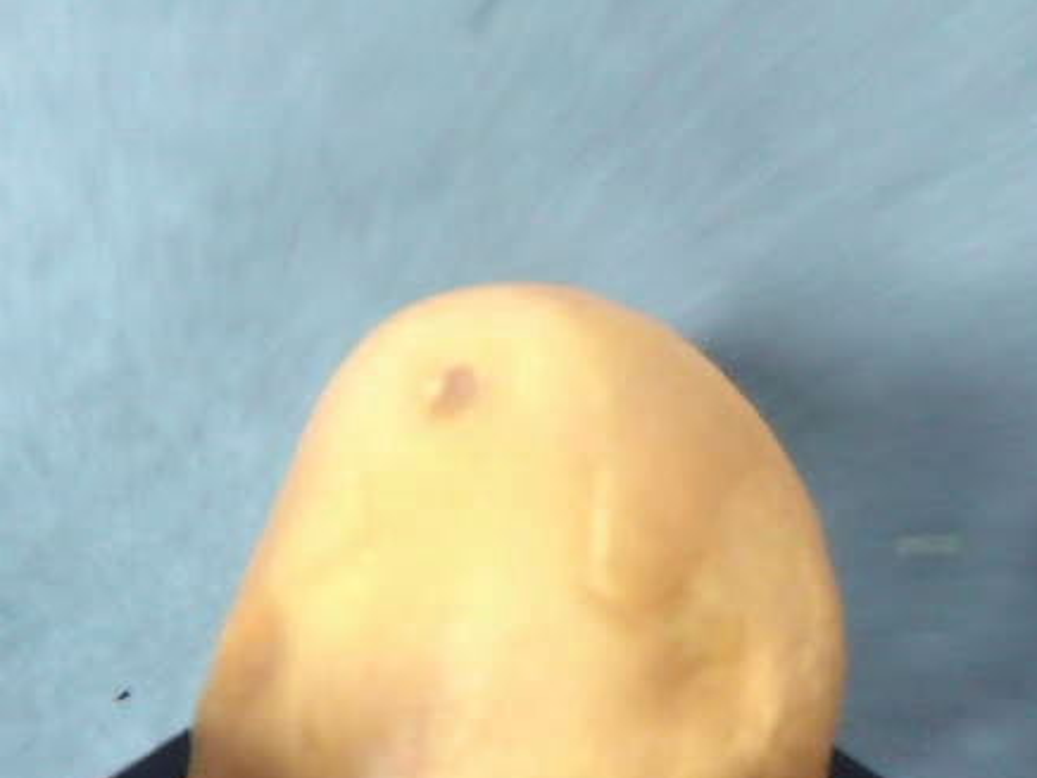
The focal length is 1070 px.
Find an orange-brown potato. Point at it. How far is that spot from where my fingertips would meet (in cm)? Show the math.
Where the fingertips would meet: pixel (510, 731), depth ≈ 13.4 cm
Orange-brown potato: pixel (517, 698), depth ≈ 7.9 cm
Ahead = object depth - fingertip depth = 7.9 - 13.4 = -5.5 cm
Right of the fingertips ≈ 0.1 cm
Down from the fingertips ≈ -1.3 cm
Distance = √(ahead² + right² + down²) = √((-5.5)² + 0.1² + (-1.3)²) = 5.7 cm
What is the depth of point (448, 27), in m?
0.198
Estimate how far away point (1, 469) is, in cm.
20.6
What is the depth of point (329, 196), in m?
0.200
